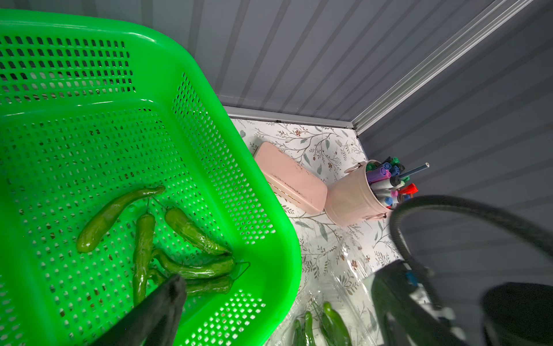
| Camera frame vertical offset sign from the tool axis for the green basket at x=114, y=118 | Up. |
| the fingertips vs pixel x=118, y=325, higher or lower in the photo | Higher. |
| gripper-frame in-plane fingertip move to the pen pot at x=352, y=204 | Right by 142 millimeters, down by 124 millimeters. |
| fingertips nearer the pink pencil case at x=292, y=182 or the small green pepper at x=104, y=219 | The small green pepper. |
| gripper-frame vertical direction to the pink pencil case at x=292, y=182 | Down. |
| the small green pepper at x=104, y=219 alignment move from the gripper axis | Left by 189 millimeters, down by 51 millimeters. |
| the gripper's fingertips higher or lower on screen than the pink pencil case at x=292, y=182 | Lower. |
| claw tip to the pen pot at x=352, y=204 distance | 299 millimeters. |
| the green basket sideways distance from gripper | Left by 232 millimeters. |
